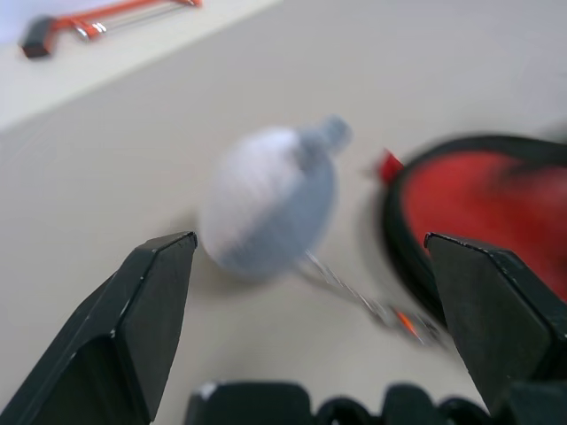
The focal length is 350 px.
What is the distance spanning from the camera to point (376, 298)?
187 mm

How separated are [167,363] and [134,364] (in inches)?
0.63

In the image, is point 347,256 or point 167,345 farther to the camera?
point 347,256

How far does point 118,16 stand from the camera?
439mm

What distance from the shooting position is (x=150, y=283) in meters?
0.07

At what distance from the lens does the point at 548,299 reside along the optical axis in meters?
0.06

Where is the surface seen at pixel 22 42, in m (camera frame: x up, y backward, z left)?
(0.189, -0.381, 0.288)

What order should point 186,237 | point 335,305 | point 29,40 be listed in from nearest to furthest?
point 186,237
point 335,305
point 29,40

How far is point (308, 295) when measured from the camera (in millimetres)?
188

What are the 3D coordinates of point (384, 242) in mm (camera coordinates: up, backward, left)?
(-17, -210, -61)

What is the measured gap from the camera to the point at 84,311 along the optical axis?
0.06 meters

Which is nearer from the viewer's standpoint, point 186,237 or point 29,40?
point 186,237

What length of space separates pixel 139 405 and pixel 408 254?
15.9 cm

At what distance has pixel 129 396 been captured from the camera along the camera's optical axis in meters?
0.06

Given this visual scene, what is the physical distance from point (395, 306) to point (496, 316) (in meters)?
0.12

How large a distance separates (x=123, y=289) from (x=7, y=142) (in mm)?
297

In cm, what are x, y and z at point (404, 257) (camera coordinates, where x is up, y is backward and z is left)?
(-2.4, -19.3, -6.7)

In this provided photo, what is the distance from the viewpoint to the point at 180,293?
0.292ft

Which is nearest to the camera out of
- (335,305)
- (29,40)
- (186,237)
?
(186,237)

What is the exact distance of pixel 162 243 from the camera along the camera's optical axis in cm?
8.4

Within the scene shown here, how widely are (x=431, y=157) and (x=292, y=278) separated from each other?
0.13 metres

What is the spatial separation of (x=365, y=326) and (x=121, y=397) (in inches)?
5.36

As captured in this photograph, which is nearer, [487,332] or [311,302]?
[487,332]
